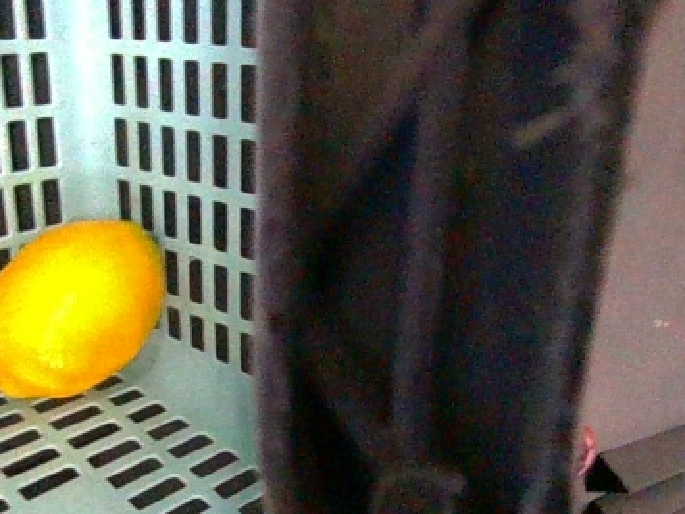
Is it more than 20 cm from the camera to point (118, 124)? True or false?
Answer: true
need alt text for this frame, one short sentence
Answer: A yellow fruit sits in a pale slotted plastic basket beside a blurry dark object.
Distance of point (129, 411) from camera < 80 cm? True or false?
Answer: true
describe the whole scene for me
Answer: A bright yellow, lemon-like fruit rests in a pale blue-green plastic basket on the left. A dark, out-of-focus object, maybe part of the gripper, blocks much of the middle of the view. On the right there's a plain greyish-pink surface, with a bit of something red and some dark grey shapes near the bottom.
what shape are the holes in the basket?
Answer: Rounded rectangular slots
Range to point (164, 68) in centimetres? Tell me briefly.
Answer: Point (164, 68) has a depth from the camera of 29.6 cm.
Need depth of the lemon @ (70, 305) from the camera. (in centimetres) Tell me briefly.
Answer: Measured from the camera, the lemon @ (70, 305) is 28.1 cm away.
